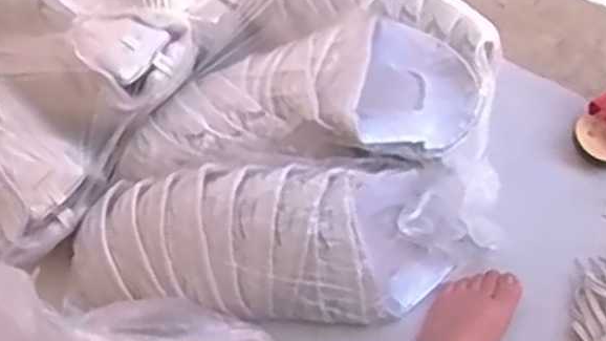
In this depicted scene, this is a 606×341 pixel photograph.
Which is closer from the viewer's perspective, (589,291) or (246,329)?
(246,329)

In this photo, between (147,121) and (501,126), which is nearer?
(147,121)

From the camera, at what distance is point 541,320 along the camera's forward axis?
0.92 metres

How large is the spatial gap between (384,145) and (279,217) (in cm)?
14.3

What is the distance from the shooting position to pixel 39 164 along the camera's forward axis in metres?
0.86

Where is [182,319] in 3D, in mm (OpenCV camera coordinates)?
(-116, 144, 791)

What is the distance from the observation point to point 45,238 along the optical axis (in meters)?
0.89

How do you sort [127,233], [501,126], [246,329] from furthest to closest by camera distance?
[501,126] → [127,233] → [246,329]

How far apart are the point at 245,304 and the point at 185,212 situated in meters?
0.12

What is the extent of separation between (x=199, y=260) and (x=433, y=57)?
0.35 metres

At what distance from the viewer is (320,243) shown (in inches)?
33.15

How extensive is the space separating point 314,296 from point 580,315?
303mm

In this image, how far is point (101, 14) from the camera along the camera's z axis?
0.92m

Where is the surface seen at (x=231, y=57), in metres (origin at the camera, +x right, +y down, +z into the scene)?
(-0.089, -0.140, 1.005)

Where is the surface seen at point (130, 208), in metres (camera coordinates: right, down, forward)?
(-0.186, 0.041, 0.880)

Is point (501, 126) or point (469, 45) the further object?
point (501, 126)

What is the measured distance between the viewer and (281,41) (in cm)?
99.8

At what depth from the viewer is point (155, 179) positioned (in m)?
0.88

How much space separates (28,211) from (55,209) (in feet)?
0.09

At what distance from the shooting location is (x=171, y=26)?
915mm

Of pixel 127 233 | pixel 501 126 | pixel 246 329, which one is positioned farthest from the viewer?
pixel 501 126

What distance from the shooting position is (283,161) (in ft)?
2.85

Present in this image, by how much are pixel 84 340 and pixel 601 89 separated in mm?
766
